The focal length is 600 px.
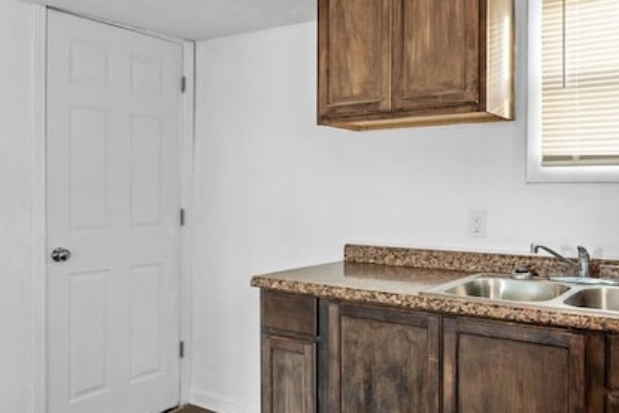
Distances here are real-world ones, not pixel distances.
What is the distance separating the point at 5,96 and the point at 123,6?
661 millimetres

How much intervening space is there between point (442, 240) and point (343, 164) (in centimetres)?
65

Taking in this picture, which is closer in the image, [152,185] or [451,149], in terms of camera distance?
[451,149]

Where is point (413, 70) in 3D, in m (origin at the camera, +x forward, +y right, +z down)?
(2.35, 0.42, -0.54)

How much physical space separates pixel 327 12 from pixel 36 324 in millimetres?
1968

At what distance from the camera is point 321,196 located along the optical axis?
121 inches

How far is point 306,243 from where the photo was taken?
3.14 m

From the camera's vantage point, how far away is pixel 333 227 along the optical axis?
303 cm

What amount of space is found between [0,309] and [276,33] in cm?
187

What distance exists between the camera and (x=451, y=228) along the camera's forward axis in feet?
8.62

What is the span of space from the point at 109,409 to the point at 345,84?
211 centimetres

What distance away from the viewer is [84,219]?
3.13m

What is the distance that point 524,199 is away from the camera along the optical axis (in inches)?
95.2

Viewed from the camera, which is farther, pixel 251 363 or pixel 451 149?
pixel 251 363

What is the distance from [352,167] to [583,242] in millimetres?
1154

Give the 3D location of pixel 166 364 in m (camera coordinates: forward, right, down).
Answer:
(3.56, -0.81, 0.90)

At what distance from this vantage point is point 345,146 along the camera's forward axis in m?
2.98

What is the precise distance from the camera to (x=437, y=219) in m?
2.67

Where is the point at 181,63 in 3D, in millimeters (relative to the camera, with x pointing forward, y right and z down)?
(3578, -742, -840)

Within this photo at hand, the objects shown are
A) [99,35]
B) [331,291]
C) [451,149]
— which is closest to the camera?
[331,291]

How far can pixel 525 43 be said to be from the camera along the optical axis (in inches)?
94.2

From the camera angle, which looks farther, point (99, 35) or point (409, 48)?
point (99, 35)

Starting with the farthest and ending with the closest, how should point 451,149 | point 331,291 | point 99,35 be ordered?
1. point 99,35
2. point 451,149
3. point 331,291
